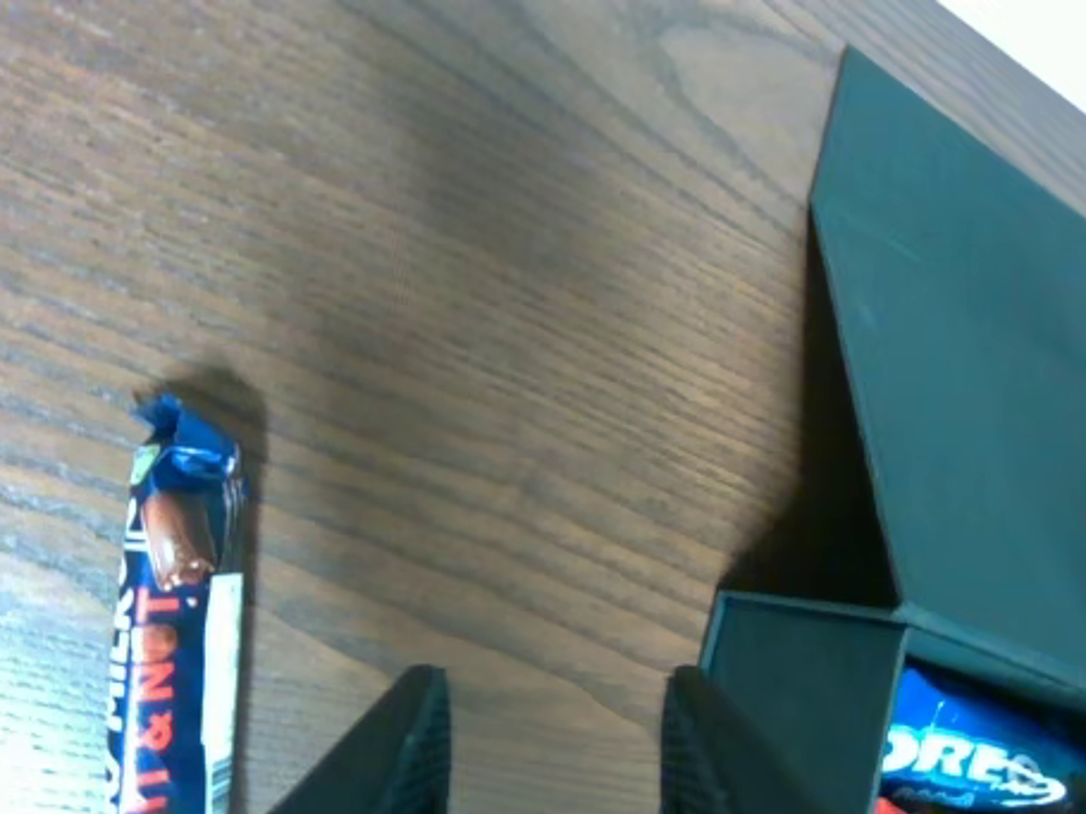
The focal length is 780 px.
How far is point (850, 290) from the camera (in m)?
0.29
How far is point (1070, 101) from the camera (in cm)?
40.6
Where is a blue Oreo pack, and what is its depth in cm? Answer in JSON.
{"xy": [977, 760], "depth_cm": 26.4}
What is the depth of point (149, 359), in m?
0.21
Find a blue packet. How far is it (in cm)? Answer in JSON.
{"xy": [175, 652], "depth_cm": 18.3}
